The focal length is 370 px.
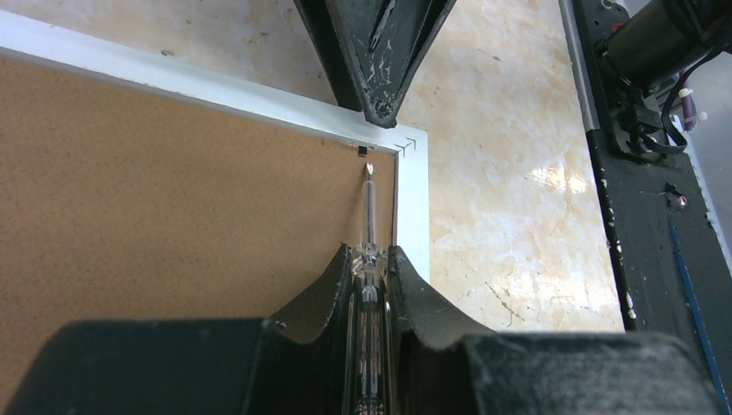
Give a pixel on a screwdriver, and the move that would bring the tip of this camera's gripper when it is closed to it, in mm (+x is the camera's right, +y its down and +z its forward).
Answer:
(369, 207), offset (-1, -19, 15)

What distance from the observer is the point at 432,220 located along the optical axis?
21.8 centimetres

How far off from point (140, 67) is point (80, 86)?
0.080 feet

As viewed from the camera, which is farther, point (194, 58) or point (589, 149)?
point (589, 149)

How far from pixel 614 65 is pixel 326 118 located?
0.290 m

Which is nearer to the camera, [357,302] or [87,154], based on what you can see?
[357,302]

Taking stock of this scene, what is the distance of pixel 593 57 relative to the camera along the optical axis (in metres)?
0.340

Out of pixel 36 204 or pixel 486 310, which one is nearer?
pixel 36 204

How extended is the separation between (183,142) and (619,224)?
0.960 feet

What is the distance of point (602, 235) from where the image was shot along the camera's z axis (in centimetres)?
26.7

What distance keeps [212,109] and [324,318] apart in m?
0.129

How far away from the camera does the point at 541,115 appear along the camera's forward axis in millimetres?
293

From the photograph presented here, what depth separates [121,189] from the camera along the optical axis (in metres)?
0.146

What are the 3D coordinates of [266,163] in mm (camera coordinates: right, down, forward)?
(-49, -20, 171)

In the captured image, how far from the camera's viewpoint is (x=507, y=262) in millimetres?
227

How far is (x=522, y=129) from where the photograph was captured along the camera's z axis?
0.914 ft

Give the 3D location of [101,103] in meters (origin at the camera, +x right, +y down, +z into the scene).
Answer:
(-0.113, -0.044, 0.154)

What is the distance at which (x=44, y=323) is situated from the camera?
124 mm
